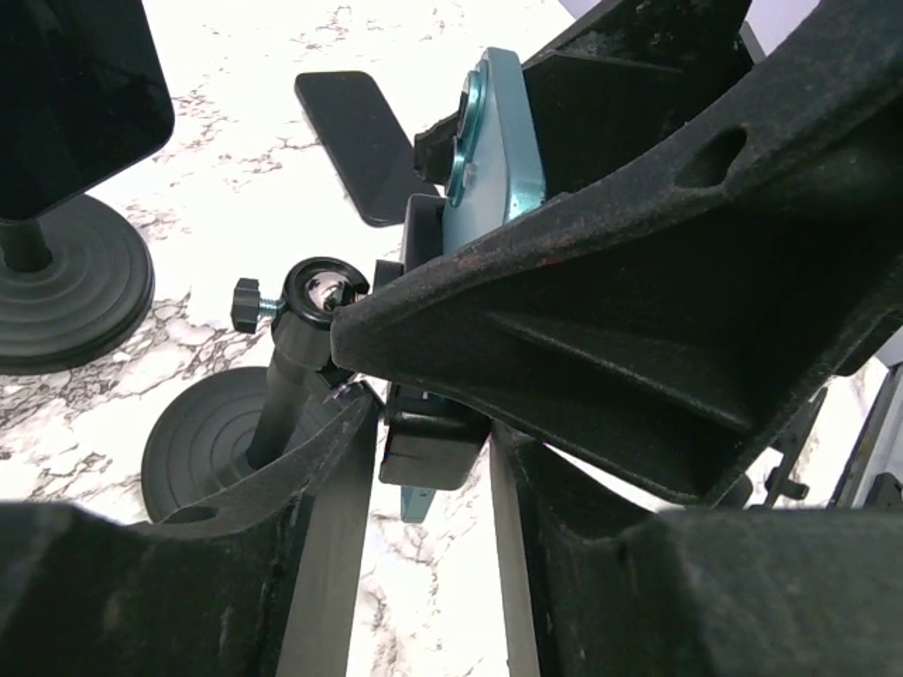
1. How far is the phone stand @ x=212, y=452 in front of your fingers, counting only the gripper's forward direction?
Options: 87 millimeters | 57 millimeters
57 millimeters
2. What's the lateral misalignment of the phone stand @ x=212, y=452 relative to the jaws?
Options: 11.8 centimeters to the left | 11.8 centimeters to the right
11.8 centimeters to the left
